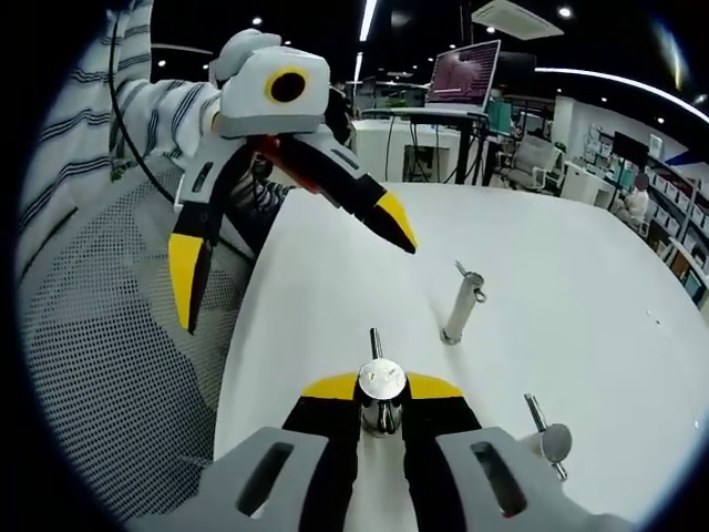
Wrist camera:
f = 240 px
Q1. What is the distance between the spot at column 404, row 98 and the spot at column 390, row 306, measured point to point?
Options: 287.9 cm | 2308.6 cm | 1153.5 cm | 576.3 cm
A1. 576.3 cm

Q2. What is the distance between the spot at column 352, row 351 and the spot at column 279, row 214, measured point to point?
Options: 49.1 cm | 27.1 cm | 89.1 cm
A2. 27.1 cm

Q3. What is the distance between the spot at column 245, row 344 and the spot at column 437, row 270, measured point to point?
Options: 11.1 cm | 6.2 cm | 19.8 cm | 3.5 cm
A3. 19.8 cm

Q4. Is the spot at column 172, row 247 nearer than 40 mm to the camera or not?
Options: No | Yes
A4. No

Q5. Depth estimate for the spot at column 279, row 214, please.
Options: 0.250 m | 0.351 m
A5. 0.351 m

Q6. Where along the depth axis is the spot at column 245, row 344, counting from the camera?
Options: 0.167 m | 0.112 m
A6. 0.167 m

